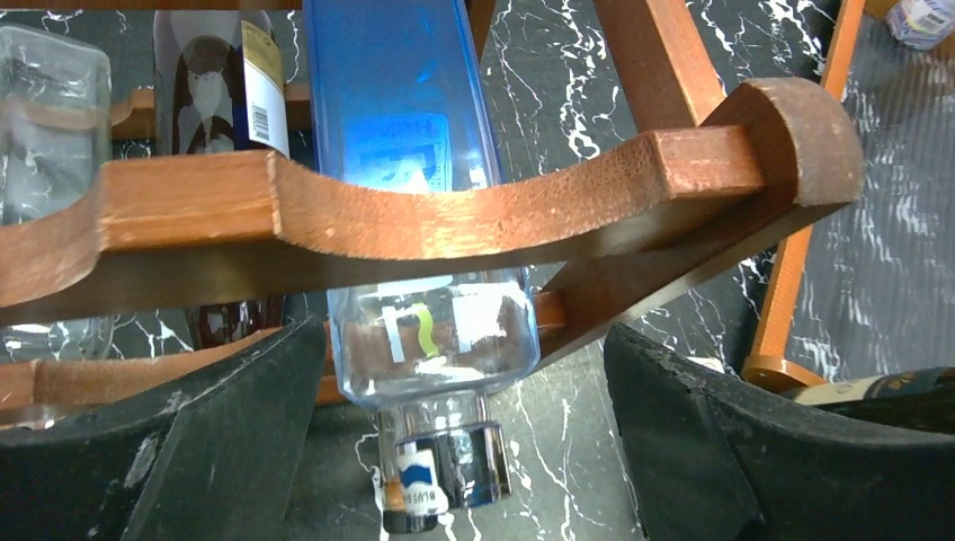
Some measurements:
Would the blue wine bottle at column 395, row 135 need a longer hook than the scalloped rail at column 371, row 220 to pull it in to the camera? Answer: yes
If the scalloped rail at column 371, row 220 were moved to exactly where the blue wine bottle at column 395, row 135 is, would it look bigger in the photo? Answer: no
